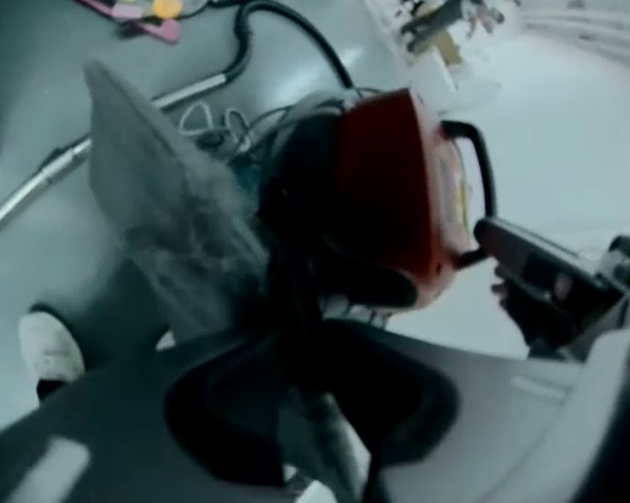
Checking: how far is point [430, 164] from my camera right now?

It's about 4.5 inches away.

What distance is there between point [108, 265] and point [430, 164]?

Straight line: 19.0 inches.

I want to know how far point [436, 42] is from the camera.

Depth: 77.4 inches.

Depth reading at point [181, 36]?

About 12.3 inches.

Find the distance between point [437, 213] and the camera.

4.8 inches, roughly.

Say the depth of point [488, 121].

Depth: 54.7 inches.

